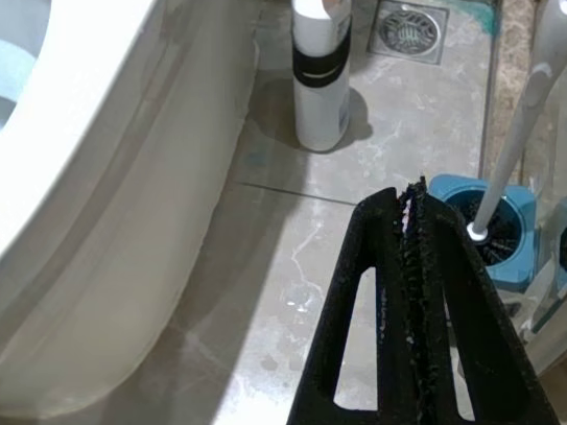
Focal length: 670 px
the point at (286, 108) camera distance (cm): 87
the point at (100, 157) distance from lens (cm): 38
more remote of the point at (524, 297) and the point at (566, 280): point at (524, 297)
dist the point at (171, 406) to the point at (524, 297) (cm): 37
the point at (171, 406) range from camera (cm): 69
